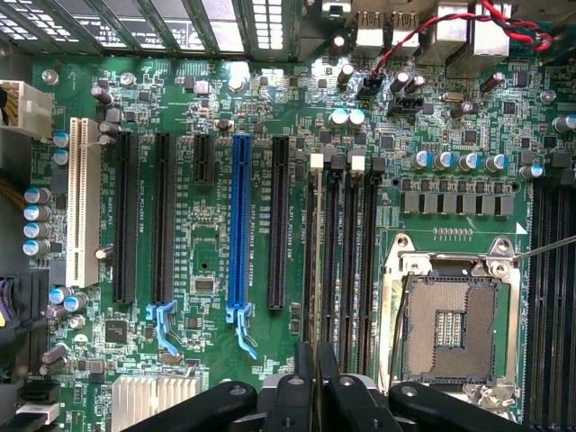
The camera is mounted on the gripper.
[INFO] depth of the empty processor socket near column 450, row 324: 19.5 cm
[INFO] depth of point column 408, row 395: 10.2 cm
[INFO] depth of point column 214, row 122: 19.4 cm
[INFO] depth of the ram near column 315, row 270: 19.0 cm
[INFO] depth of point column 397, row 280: 19.4 cm
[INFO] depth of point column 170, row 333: 19.5 cm
